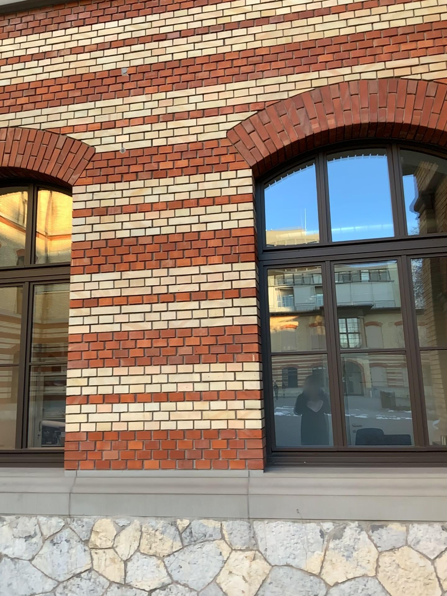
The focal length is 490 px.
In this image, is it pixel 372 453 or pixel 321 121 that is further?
pixel 321 121

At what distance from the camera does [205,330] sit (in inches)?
151

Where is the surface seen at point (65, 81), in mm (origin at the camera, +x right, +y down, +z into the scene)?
(-1436, -1917, 4512)

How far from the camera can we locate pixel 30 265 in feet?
14.8

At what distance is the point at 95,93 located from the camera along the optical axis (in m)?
4.43

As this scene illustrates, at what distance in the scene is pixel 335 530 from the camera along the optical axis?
3.32 meters

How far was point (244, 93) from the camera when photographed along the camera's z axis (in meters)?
4.16

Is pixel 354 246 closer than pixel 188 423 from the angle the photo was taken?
No

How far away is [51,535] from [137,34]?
4226 millimetres

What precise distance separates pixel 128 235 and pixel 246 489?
2184 mm

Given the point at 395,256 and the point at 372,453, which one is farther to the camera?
the point at 395,256

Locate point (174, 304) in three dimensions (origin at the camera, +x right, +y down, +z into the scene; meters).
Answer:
(-0.38, 0.11, 3.93)

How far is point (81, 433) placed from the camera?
153 inches

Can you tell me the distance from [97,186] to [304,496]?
9.71 ft

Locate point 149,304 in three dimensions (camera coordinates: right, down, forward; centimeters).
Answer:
(-59, 11, 397)

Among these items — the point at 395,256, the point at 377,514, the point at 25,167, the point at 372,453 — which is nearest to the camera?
the point at 377,514

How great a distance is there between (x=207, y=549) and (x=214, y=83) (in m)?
3.66

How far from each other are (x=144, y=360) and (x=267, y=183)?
180 cm

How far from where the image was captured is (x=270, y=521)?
11.2 ft

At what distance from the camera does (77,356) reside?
13.1 ft

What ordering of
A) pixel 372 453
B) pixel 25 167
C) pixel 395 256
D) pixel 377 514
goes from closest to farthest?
1. pixel 377 514
2. pixel 372 453
3. pixel 395 256
4. pixel 25 167

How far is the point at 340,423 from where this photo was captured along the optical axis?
3.78 m

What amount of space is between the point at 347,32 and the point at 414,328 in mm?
2479
